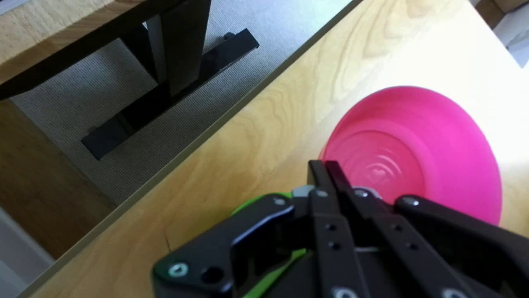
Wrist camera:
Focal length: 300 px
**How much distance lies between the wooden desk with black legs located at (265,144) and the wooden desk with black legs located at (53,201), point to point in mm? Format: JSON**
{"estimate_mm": 916}

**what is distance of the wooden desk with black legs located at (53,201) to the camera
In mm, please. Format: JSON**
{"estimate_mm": 929}

